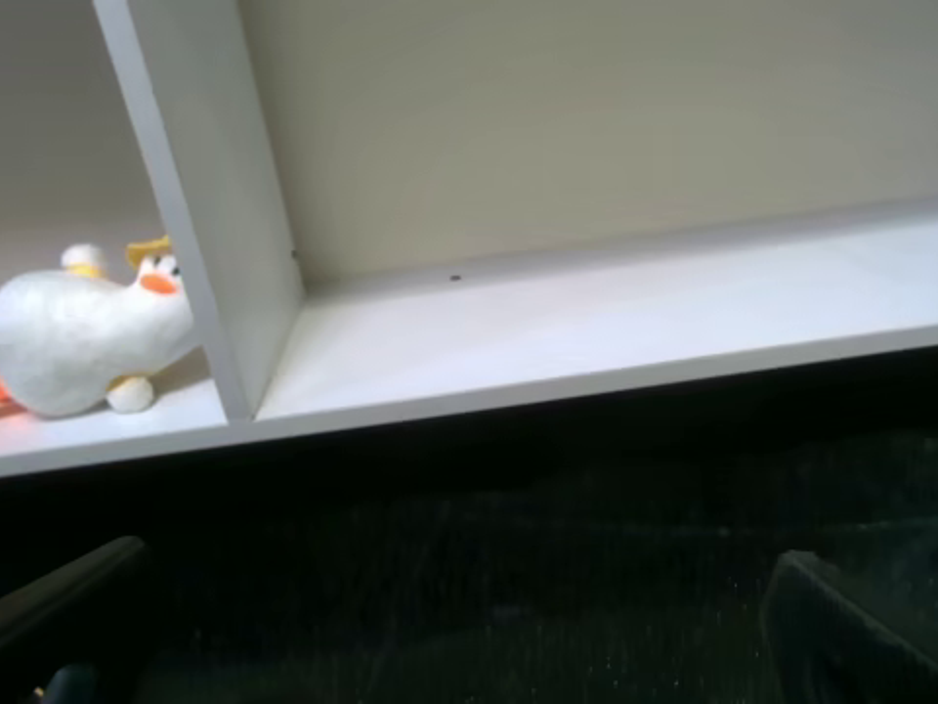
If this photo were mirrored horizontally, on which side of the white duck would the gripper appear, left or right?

left

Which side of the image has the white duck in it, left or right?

left

